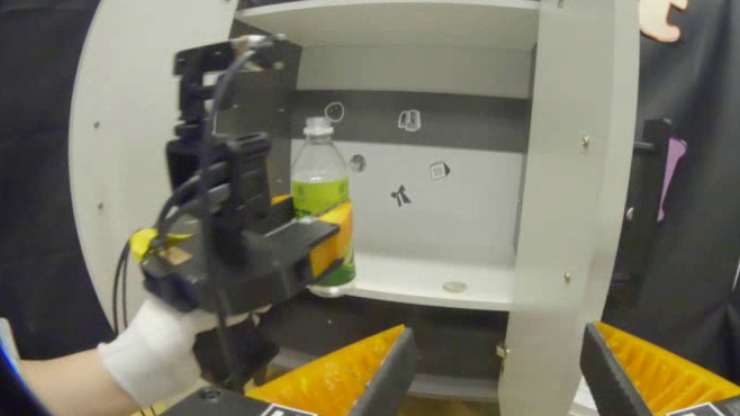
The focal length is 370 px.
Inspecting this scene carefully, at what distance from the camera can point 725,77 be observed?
59.7 centimetres

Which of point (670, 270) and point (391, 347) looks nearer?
point (391, 347)

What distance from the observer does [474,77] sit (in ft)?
2.205

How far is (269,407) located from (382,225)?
72.7cm

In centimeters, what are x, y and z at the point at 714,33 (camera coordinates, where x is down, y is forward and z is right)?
(-62.4, 57.6, 98.0)

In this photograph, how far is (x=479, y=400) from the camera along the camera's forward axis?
0.543 meters

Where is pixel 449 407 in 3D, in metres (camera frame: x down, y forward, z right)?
(0.452, 0.605, 0.120)

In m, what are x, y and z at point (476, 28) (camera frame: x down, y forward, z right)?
(-0.342, 0.516, 0.157)

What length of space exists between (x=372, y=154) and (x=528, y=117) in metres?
0.341

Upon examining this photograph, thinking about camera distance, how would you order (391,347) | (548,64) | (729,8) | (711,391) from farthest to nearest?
(729,8) > (548,64) > (391,347) > (711,391)

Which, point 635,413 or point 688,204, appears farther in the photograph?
point 688,204

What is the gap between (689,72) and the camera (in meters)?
0.651

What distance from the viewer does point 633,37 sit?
133 millimetres

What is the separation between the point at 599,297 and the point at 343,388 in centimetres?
15.9

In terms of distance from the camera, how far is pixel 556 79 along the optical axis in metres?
0.279

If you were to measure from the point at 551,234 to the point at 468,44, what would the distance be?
1.751 ft

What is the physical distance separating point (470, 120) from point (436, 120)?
71mm

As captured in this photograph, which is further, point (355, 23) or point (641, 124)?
point (641, 124)

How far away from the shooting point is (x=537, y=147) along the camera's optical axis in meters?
0.365

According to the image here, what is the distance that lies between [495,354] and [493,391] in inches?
3.47

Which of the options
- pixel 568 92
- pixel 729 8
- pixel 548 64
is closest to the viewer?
pixel 568 92

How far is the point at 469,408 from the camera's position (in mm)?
594

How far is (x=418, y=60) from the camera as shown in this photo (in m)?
0.697
